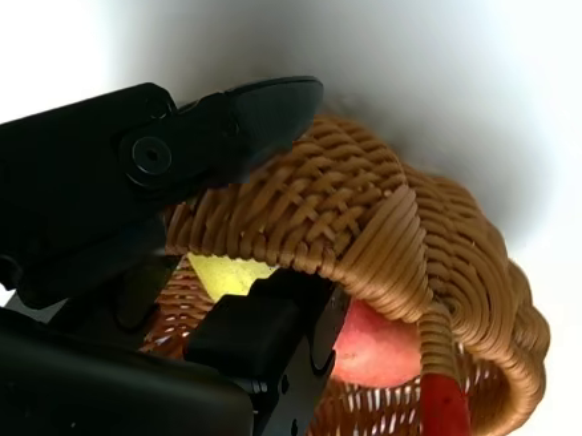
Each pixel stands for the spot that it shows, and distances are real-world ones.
Distance of the spot at pixel x=560, y=395 relative to the spot at pixel x=223, y=198?
Estimated: 0.364 meters.

Based on this photo, what's the distance between the spot at pixel x=481, y=129 and the spot at pixel x=328, y=1?
Just about 0.078 meters.

At what distance from the camera does the spot at pixel x=363, y=85 appear?
Roughly 0.198 meters from the viewpoint.

